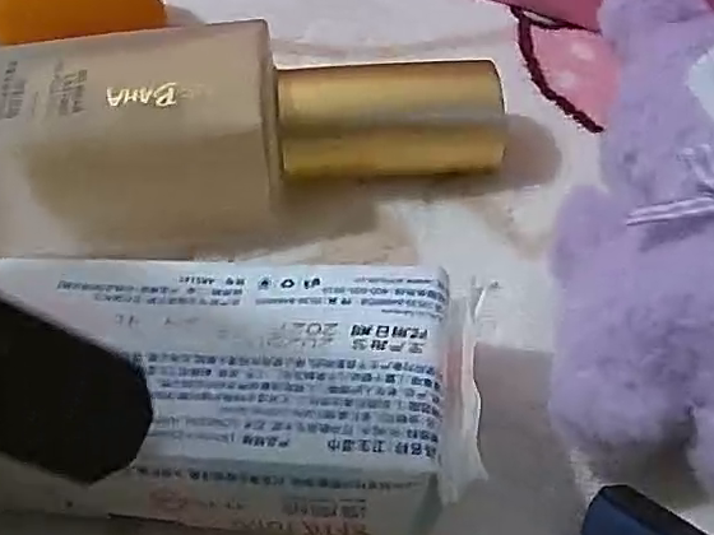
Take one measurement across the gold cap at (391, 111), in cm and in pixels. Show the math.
Physical span ~ 2.3 cm
Edge pixels: (390, 62), (394, 175)
Apparent span = sqrt((394 - 390)**2 + (175 - 62)**2) = 113 px
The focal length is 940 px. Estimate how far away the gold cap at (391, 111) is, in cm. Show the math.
Depth = focal length * physical span / apparent span = 940 * 2.3 / 113 = 19.1 cm
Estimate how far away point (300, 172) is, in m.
0.181
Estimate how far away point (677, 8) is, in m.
0.173
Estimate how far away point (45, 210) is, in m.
0.174
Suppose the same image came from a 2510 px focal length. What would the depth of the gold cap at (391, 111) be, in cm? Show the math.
Depth = focal length * physical span / apparent span = 2510 * 2.3 / 113 = 51.1 cm
